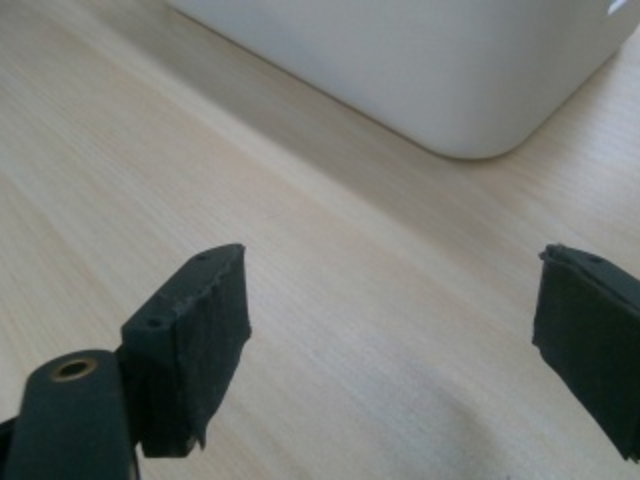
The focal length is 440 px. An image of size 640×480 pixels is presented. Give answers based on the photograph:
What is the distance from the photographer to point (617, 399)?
0.228 feet

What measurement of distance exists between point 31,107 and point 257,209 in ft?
0.471

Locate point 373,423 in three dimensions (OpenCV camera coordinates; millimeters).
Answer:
(16, 56, 131)

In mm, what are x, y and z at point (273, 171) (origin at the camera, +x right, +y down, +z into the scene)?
(-20, -31, 196)

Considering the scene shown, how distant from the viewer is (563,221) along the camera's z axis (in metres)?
0.170

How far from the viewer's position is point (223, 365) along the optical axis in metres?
0.079

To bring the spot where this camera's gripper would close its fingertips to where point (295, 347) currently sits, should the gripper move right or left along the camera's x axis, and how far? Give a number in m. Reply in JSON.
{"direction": "left", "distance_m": 0.025}

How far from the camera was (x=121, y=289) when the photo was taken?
0.165 m

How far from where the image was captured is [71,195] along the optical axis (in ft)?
0.640

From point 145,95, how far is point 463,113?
0.165 metres

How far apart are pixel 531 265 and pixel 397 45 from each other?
0.097m

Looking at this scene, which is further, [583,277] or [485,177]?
[485,177]

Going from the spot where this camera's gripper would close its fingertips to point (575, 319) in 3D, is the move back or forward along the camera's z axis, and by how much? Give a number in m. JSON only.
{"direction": "back", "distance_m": 0.031}

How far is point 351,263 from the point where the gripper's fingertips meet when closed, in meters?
0.054

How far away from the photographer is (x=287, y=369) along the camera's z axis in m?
0.143

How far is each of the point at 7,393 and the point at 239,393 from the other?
7.4cm

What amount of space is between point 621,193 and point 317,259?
133 millimetres

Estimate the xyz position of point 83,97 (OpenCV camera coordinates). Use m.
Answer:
(-0.124, -0.075, 0.237)

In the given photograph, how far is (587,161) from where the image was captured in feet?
0.618

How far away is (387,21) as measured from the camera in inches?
6.15

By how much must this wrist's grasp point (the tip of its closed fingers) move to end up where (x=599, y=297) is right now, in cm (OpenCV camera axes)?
(3.3, 0.4, -3.8)

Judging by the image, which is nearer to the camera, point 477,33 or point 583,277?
point 583,277

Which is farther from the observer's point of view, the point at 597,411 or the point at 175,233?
the point at 175,233

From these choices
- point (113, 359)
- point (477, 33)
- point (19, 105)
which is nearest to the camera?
point (113, 359)

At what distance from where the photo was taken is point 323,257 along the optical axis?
6.59 inches

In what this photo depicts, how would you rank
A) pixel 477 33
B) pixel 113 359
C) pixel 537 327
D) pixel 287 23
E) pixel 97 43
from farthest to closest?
pixel 97 43
pixel 287 23
pixel 477 33
pixel 537 327
pixel 113 359

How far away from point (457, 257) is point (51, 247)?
0.159 m
